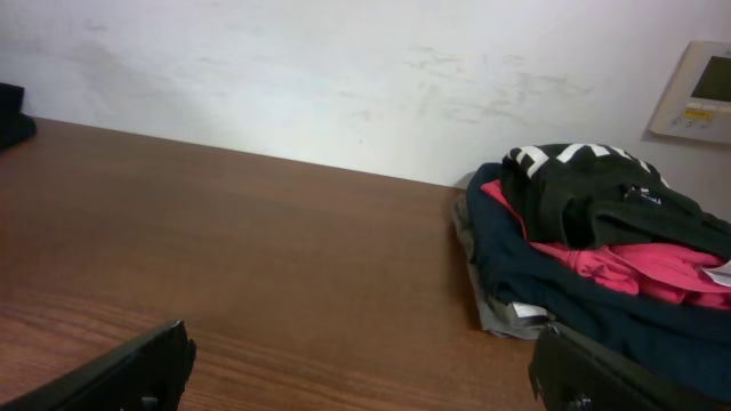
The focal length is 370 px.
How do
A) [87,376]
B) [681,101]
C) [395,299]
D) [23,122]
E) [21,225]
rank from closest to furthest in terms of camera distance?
[87,376], [395,299], [21,225], [681,101], [23,122]

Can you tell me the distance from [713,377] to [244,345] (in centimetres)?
36.1

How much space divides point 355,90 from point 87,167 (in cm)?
40.9

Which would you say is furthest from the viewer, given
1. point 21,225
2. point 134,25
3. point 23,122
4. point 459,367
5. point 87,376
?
point 23,122

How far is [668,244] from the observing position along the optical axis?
32.1cm

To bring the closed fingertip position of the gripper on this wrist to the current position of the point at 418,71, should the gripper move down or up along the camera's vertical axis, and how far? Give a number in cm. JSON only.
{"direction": "up", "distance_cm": 23.1}

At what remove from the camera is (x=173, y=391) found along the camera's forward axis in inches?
3.44

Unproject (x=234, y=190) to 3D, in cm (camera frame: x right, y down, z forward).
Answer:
(-18.0, -2.0, 52.4)

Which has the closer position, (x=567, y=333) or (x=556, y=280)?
(x=567, y=333)

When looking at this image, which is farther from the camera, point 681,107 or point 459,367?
point 681,107

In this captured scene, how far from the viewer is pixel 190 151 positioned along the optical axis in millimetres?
627

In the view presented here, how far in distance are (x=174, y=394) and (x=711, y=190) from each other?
742 mm

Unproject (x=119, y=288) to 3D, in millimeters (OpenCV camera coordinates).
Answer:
(-222, 77, 337)

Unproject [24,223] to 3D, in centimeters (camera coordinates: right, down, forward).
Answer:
(-37.0, 2.0, 40.2)

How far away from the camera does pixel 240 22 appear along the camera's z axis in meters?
0.554

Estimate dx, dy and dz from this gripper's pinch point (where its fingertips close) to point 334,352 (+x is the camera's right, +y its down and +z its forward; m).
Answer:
(-0.023, 0.086, 0.207)

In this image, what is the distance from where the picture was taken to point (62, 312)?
1.000 ft

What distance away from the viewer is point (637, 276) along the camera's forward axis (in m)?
0.334

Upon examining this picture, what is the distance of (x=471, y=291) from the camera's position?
0.389 meters

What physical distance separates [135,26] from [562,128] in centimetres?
67.9

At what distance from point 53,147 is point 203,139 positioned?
0.221m

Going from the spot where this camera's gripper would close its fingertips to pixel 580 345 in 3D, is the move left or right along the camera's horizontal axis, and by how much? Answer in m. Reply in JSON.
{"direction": "right", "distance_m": 0.046}

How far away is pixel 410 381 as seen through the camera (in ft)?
0.936

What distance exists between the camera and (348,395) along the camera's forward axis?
10.62 inches

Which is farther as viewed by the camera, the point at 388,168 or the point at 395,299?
the point at 388,168

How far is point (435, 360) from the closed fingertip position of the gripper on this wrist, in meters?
0.240

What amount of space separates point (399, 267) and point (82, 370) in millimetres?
361
